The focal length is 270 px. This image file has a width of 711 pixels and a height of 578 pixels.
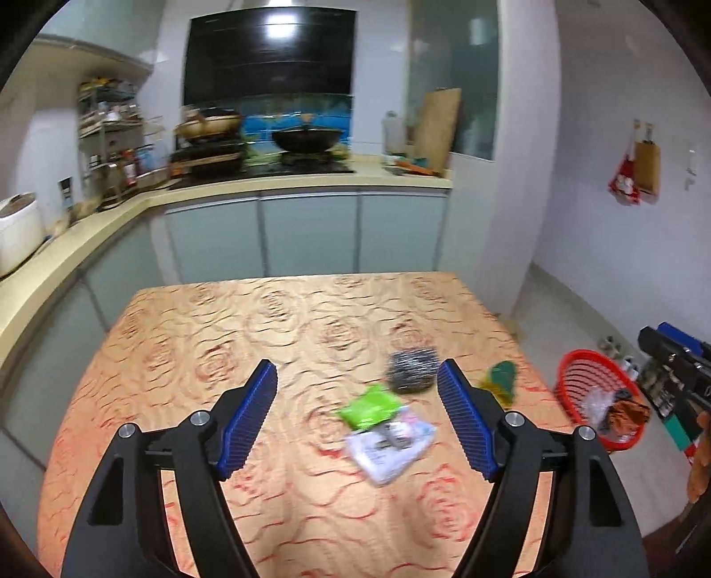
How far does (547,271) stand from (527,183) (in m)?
1.566

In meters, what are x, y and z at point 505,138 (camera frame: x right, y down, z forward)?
(0.487, -0.508, 0.684)

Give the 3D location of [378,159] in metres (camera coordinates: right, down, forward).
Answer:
(0.129, -0.748, 1.382)

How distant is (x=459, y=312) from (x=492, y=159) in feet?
2.167

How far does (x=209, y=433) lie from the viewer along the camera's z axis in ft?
0.220

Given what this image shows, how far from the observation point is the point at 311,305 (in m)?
0.423

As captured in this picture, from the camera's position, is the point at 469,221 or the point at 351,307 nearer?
the point at 351,307

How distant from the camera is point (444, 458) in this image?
22.2cm

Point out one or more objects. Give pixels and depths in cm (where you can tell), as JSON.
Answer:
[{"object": "steel-wool scrubber", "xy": [411, 371], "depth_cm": 27.7}, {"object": "rice cooker", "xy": [18, 230]}, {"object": "green wrapper", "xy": [369, 407], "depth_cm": 24.1}, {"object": "rose-patterned table", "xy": [222, 356], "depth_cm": 32.0}, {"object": "clear plastic bag", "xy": [391, 445]}, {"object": "kitchen counter", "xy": [311, 179], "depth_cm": 88.4}]

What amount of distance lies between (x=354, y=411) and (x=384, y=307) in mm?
209

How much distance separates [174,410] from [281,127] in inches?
54.65

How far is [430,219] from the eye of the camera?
1.086 metres

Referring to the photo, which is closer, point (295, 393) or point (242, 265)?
point (295, 393)

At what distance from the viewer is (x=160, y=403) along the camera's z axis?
0.796 feet

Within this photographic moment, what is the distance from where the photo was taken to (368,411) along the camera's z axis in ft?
0.776

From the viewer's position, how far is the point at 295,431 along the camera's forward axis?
0.245 m

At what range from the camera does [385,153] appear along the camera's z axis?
54.45 inches

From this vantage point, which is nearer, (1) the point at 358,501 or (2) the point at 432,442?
(1) the point at 358,501
